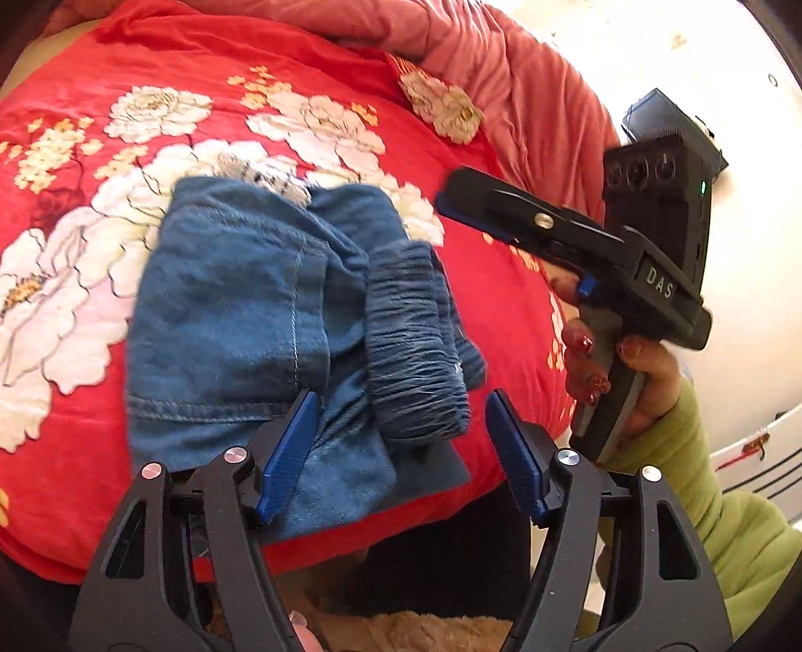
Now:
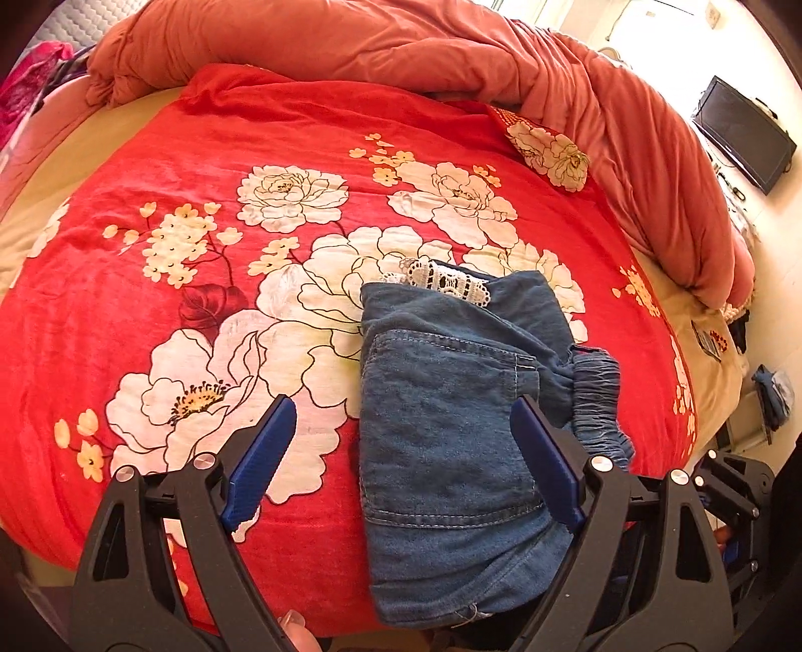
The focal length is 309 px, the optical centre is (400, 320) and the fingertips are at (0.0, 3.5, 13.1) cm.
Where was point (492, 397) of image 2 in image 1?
[264, 275]
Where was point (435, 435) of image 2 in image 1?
[186, 308]
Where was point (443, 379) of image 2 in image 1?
[210, 251]
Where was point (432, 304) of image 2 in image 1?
[231, 188]
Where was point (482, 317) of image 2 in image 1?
[283, 205]
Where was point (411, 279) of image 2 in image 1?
[224, 171]
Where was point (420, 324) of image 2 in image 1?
[208, 202]
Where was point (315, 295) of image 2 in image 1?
[144, 194]
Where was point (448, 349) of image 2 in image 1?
[225, 224]
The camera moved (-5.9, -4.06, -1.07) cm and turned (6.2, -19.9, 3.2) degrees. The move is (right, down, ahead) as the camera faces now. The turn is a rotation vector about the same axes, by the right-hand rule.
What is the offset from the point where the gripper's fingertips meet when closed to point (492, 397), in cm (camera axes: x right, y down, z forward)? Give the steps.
Match in image 1: (264, 275)
Lens distortion: too large to triangulate
Estimated depth ≈ 15.5 cm
Right of the camera ≈ 4.9 cm
Down from the camera ≈ 4.1 cm
Offset = (right, down, depth) - fingertips = (4.9, 4.1, 15.5) - (0.0, 3.5, 13.1) = (4.9, 0.6, 2.4) cm
Is that point where the fingertips would close? no
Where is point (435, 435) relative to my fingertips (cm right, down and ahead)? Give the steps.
Match in image 1: (186, 308)
Lens distortion: too large to triangulate
Estimated depth ≈ 13.7 cm
Right of the camera ≈ 1.6 cm
Down from the camera ≈ 5.4 cm
Offset = (right, down, depth) - fingertips = (1.6, 5.4, 13.7) - (0.0, 3.5, 13.1) = (1.6, 1.9, 0.6) cm
Is that point where the fingertips would close? no
